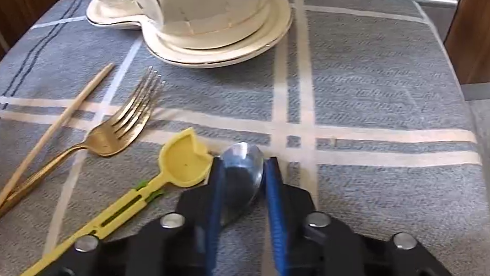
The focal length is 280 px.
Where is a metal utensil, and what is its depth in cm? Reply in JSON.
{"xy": [241, 159], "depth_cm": 12.4}
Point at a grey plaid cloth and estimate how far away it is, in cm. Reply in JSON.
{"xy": [356, 102], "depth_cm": 15.1}
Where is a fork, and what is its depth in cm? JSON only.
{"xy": [120, 130], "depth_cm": 15.2}
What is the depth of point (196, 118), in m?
0.155
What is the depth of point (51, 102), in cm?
17.6
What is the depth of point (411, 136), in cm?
13.2
